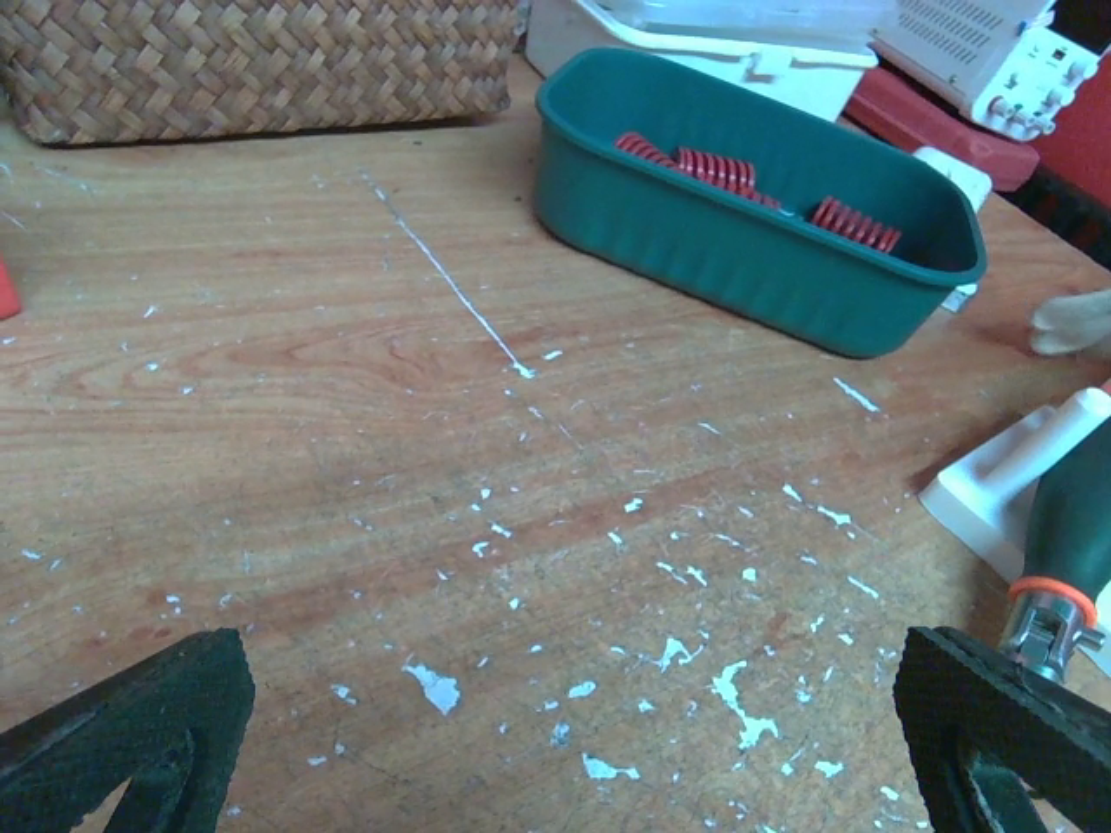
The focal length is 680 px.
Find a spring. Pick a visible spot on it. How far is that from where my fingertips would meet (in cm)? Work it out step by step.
Where the fingertips would meet: pixel (572, 662), depth ≈ 9.5 cm
Spring: pixel (835, 216), depth ≈ 42.5 cm
Ahead = object depth − fingertip depth = 42.5 − 9.5 = 33.0 cm
Right of the fingertips ≈ 16.9 cm
Down from the fingertips ≈ -16.5 cm
Straight-line distance = √(ahead² + right² + down²) = √(33.0² + 16.9² + (-16.5)²) = 40.6 cm
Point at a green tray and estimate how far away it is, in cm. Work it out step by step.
Pixel: (750, 259)
Edges: (542, 120), (954, 286)
Apparent size = √((954 − 542)² + (286 − 120)²) = 444 px
True size ≈ 21.0 cm
Distance from the camera = focal length × true size ÷ apparent size = 680 × 21.0 ÷ 444 = 32.2 cm
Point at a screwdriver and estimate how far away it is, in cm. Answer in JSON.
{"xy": [1066, 571], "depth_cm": 23.8}
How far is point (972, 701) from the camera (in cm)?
7.7
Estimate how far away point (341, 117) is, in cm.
37.6
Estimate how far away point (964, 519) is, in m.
0.284
